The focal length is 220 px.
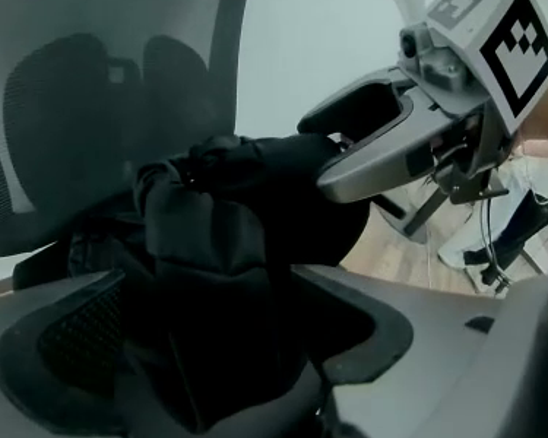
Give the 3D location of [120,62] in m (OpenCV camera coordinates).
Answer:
(-0.185, -0.193, 0.183)

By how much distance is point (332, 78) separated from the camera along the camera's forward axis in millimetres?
904

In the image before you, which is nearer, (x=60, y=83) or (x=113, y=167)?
(x=60, y=83)

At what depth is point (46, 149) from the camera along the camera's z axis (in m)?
0.156

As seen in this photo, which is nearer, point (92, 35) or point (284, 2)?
point (92, 35)

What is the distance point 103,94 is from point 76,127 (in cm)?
5.5

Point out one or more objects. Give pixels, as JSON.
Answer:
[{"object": "bag", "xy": [222, 215]}]

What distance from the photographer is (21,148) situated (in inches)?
5.11

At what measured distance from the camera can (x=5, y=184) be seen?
5.07 inches

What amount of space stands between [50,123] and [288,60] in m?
0.702

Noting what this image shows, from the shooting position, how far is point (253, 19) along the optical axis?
41.1cm

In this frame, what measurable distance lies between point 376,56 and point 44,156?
1.677 meters

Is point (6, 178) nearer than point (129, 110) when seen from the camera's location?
Yes

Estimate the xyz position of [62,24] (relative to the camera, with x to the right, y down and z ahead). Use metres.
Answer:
(-0.215, -0.201, 0.101)

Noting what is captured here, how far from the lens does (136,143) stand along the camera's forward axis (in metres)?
0.263

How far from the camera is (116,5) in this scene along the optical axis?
0.136 meters

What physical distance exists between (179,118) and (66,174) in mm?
195

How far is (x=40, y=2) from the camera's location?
0.067 m
